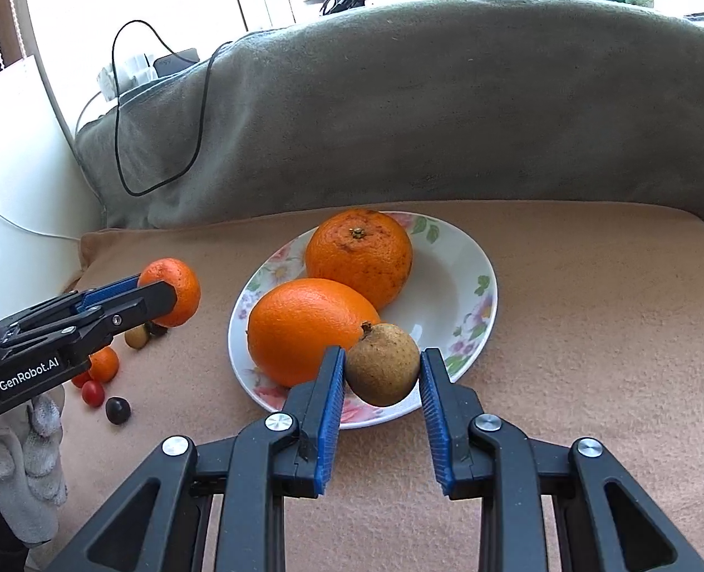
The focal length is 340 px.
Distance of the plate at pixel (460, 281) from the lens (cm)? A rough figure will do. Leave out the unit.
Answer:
22
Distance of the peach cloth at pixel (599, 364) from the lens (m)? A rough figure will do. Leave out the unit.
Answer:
0.16
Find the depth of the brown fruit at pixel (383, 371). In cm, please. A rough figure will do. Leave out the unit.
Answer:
11
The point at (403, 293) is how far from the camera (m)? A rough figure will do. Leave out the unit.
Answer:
0.24
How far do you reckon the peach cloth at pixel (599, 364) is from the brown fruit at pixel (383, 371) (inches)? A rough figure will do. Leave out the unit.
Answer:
6
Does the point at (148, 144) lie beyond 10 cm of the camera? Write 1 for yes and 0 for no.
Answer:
1
